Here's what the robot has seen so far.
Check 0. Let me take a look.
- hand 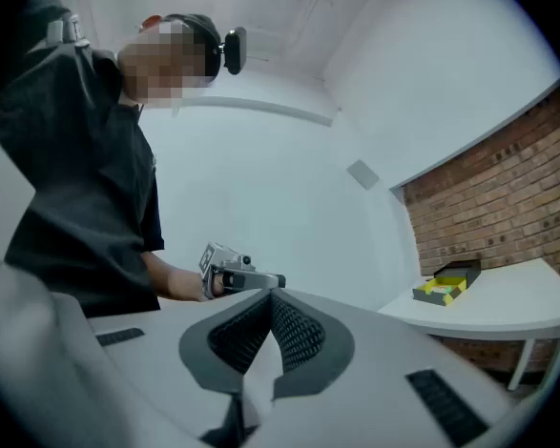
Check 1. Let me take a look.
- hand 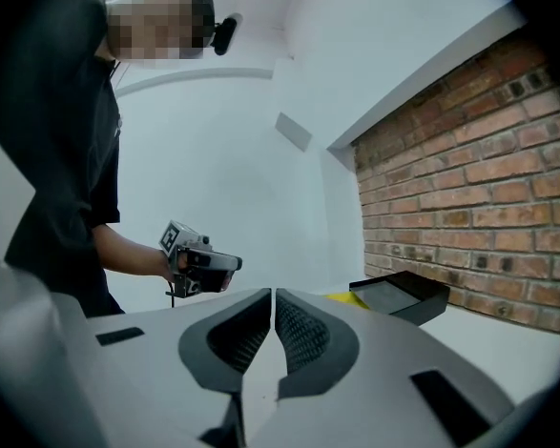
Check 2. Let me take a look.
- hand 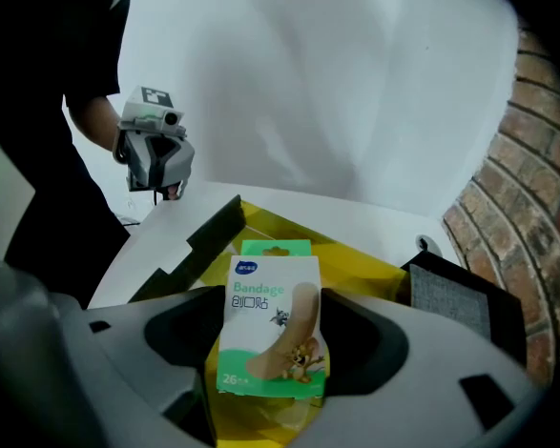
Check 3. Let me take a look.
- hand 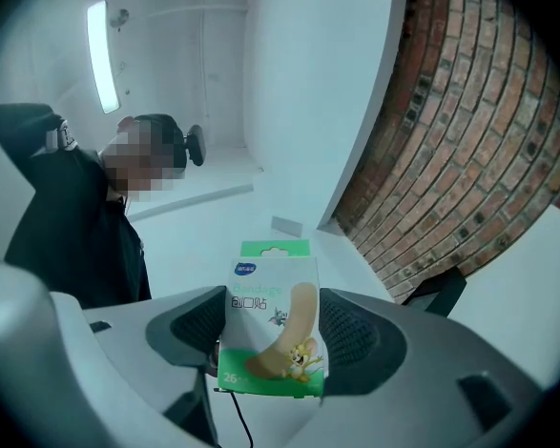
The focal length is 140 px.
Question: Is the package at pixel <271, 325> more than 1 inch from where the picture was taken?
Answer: yes

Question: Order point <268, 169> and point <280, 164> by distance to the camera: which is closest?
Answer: When point <268, 169> and point <280, 164> are compared by distance to the camera, the closer is point <280, 164>.

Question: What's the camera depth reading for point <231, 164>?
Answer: Seen from the camera, point <231, 164> lies at a depth of 66.8 inches.

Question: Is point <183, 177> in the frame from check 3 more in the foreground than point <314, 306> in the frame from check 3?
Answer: no

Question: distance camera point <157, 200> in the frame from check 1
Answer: The distance between the lens and point <157, 200> in the frame from check 1 is 26.6 inches.

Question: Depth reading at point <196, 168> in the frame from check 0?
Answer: Point <196, 168> in the frame from check 0 has a depth from the camera of 28.7 inches.

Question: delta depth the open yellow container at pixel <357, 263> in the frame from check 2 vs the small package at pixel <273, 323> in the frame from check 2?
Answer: The difference in camera distance, the open yellow container at pixel <357, 263> in the frame from check 2 minus the small package at pixel <273, 323> in the frame from check 2, is 2.6 inches.

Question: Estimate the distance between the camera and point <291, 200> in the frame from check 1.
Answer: Point <291, 200> in the frame from check 1 appears at a camera distance of 32.5 inches.

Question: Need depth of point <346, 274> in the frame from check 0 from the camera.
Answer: Seen from the camera, point <346, 274> in the frame from check 0 lies at a depth of 32.7 inches.

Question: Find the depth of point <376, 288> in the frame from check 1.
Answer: Measured from the camera, point <376, 288> in the frame from check 1 is 16.5 inches away.

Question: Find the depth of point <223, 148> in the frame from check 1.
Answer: Point <223, 148> in the frame from check 1 appears at a camera distance of 30.3 inches.

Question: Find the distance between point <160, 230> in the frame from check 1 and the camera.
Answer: Point <160, 230> in the frame from check 1 is at a depth of 26.6 inches.

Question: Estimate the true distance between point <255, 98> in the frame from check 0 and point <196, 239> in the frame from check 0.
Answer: A straight line from point <255, 98> in the frame from check 0 to point <196, 239> in the frame from check 0 would be 48.8 inches long.

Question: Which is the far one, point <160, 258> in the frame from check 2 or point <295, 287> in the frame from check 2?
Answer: For point <160, 258> in the frame from check 2 versus point <295, 287> in the frame from check 2, the deeper object is point <160, 258> in the frame from check 2.

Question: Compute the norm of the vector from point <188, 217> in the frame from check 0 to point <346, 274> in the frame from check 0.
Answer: The real-world distance between point <188, 217> in the frame from check 0 and point <346, 274> in the frame from check 0 is approximately 37.9 inches.

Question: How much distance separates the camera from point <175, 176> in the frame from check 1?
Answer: The picture puts point <175, 176> in the frame from check 1 at a depth of 27.7 inches.

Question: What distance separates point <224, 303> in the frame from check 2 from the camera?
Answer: The camera sees point <224, 303> in the frame from check 2 at a depth of 3.4 inches.

